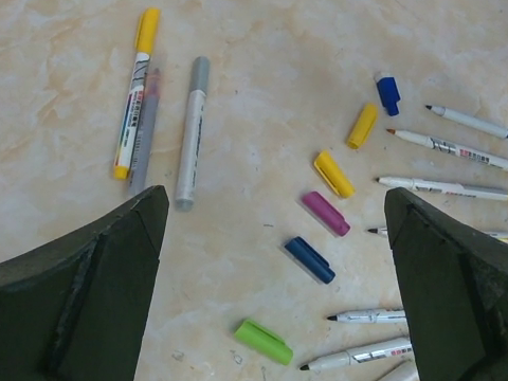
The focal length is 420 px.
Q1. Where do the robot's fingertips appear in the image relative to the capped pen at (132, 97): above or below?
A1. below

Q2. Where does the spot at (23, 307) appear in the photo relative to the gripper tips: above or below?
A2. below

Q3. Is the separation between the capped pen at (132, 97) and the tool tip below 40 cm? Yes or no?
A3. yes

